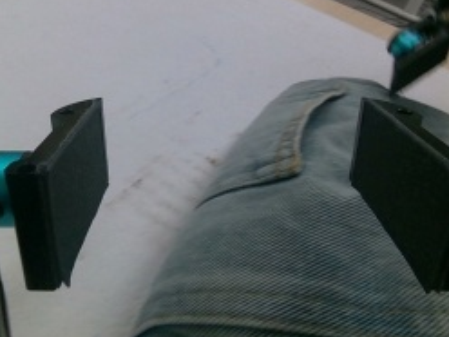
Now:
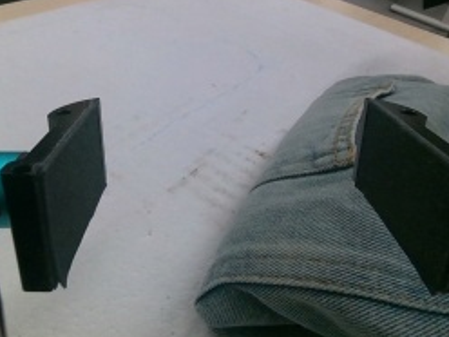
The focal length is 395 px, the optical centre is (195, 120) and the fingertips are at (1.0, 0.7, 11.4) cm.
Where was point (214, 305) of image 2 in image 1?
out of view
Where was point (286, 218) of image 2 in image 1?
[222, 241]
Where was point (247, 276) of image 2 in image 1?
[178, 316]
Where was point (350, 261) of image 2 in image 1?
[291, 292]
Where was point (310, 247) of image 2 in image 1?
[248, 276]
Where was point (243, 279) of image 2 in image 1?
[174, 321]
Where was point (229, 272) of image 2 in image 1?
[159, 312]
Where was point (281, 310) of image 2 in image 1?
out of view
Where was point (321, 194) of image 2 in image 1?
[261, 210]
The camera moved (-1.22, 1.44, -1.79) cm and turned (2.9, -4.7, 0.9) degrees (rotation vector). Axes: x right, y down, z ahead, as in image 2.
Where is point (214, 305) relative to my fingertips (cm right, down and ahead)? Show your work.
Same point in image 1: out of view, so can't triangulate
Estimated depth ~ 14.9 cm
Right of the camera = (x - centre x) * depth / focal length = (214 - 195) * 14.9 / 395 = 0.7 cm
Down from the camera = (y - centre y) * depth / focal length = (305 - 120) * 14.9 / 395 = 7.0 cm
From the fingertips = (right, down, depth) - fingertips = (0.7, 7.0, 14.9) - (1.0, 0.7, 11.4) = (-0.3, 6.3, 3.5) cm
Would closing now pinch that exact spot? no
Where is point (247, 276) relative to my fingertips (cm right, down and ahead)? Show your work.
Same point in image 1: (178, 316)
Lens distortion: small
With the camera's turn undone = (178, 316) rotated by (-2.9, 4.7, -0.9) degrees = (214, 342)
Parallax in y = 342 - 276 = 66 px
Pixels from centre = 342 - 120 = 222 px
Depth = (focal length * move down - pixels from centre * move ahead) / parallax = (395 * 1.44 - 222 * (-1.79)) / 66 = (568.8 - (-397.38)) / 66 = 966.18 / 66 = 14.6 cm
Right of the camera = (x - centre x) * depth / focal length = (247 - 195) * 14.6 / 395 = 1.9 cm
Down from the camera = (y - centre y) * depth / focal length = (276 - 120) * 14.6 / 395 = 5.8 cm
From the fingertips = (right, down, depth) - fingertips = (1.9, 5.8, 14.6) - (1.0, 0.7, 11.4) = (0.9, 5.1, 3.2) cm
Would closing now pinch that exact spot? no
